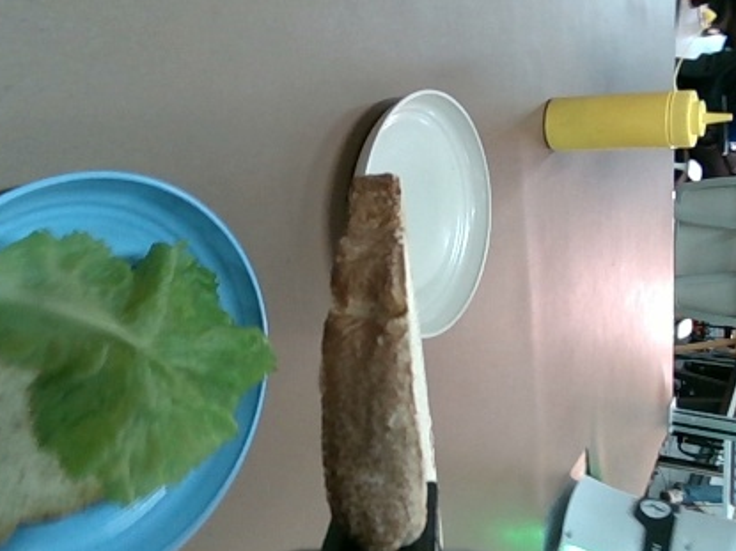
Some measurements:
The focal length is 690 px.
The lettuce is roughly 10.4 cm across.
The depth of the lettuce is 32.1 cm.
